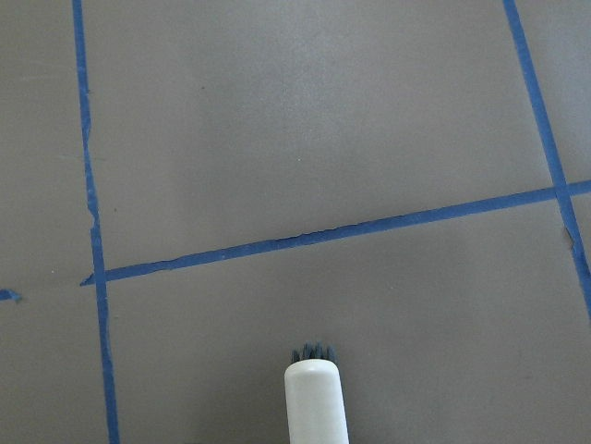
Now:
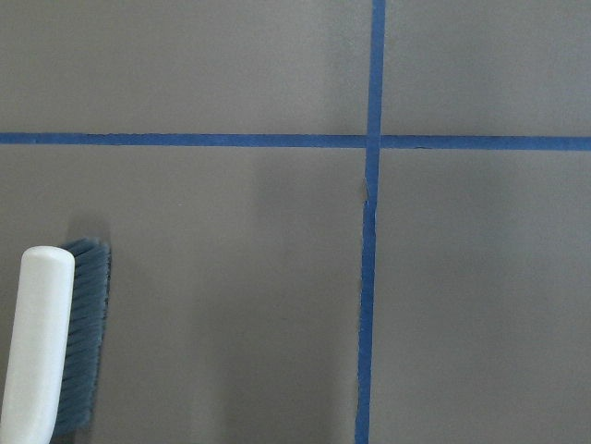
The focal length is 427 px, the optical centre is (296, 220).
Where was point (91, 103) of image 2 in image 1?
[275, 209]
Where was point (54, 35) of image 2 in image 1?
[219, 152]
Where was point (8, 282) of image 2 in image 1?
[230, 406]
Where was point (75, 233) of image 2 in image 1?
[290, 340]
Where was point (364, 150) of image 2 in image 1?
[556, 201]
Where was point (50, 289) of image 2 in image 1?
[326, 403]
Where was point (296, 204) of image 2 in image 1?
[508, 264]
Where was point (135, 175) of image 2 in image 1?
[338, 269]
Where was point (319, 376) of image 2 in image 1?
[579, 424]
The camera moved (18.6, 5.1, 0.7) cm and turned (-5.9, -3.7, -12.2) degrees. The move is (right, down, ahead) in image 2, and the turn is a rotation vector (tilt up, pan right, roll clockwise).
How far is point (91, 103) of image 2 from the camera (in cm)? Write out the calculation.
Match in image 1: (275, 209)
Lens distortion: small
Corrected for the turn = (275, 209) rotated by (5.9, 3.7, 12.2) degrees = (310, 164)
Shift in x = 310 − 91 = 219 px
Pixels from centre = 310 − 296 = 14 px
Depth = (focal length × move right − pixels from centre × move ahead) / shift = (427 × 18.6 − 14 × 0.7) / 219 = (7942.2 − 9.8) / 219 = 7932.4 / 219 = 36.2 cm
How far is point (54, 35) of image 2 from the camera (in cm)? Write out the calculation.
Match in image 1: (219, 152)
Lens distortion: small
Corrected for the turn = (219, 152) rotated by (5.9, 3.7, 12.2) degrees = (267, 95)
Shift in x = 267 − 54 = 213 px
Pixels from centre = 267 − 296 = -29 px
Depth = (focal length × move right − pixels from centre × move ahead) / shift = (427 × 18.6 − (-29) × 0.7) / 213 = (7942.2 − (-20.3)) / 213 = 7962.5 / 213 = 37.4 cm
